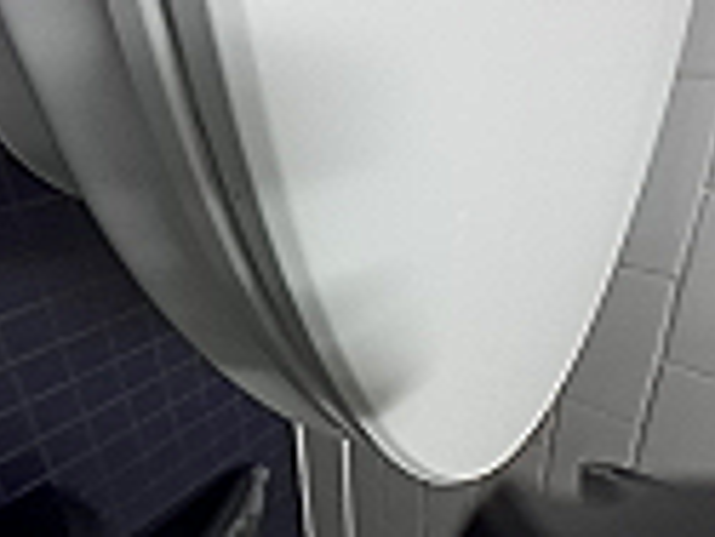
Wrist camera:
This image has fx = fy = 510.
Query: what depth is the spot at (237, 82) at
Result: 10.6 cm
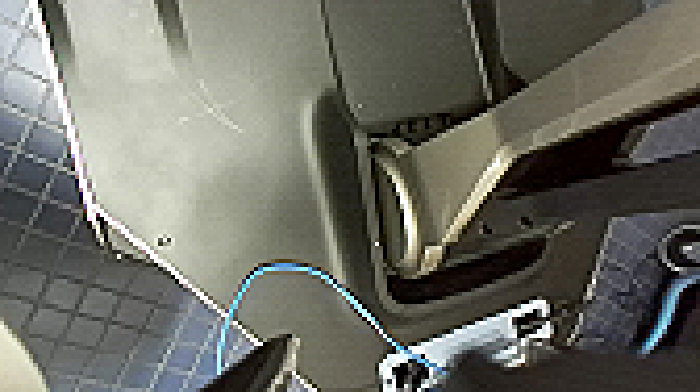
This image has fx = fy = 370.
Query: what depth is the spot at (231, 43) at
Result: 32.2 cm
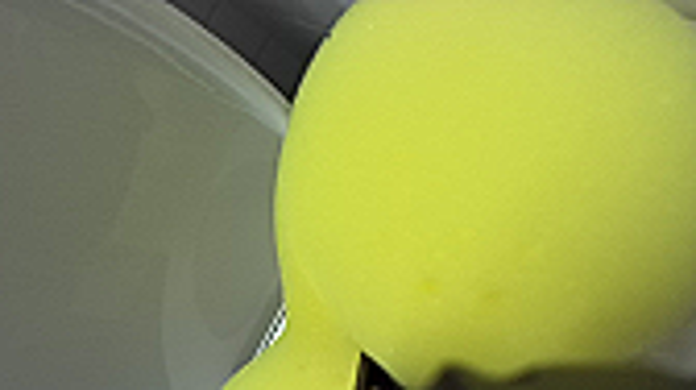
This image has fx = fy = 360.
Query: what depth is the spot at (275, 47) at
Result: 52.0 cm
